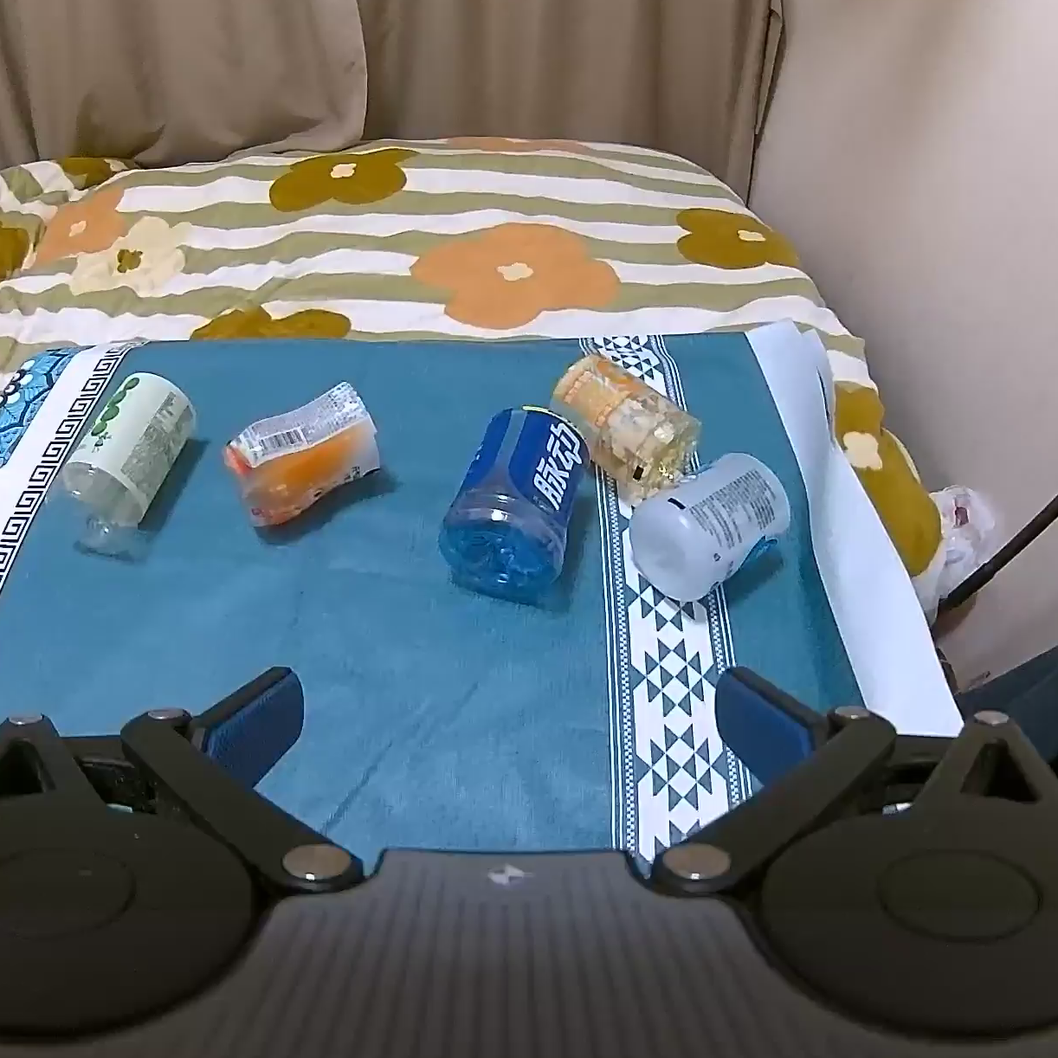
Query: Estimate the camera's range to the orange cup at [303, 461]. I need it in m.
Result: roughly 0.349 m
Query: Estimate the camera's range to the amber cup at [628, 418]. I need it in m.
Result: roughly 0.366 m
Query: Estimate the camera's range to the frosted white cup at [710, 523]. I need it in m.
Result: roughly 0.316 m
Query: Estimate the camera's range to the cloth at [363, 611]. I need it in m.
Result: roughly 0.347 m
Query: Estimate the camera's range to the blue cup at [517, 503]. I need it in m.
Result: roughly 0.316 m
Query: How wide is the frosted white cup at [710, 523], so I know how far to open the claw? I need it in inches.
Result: roughly 2.2 in
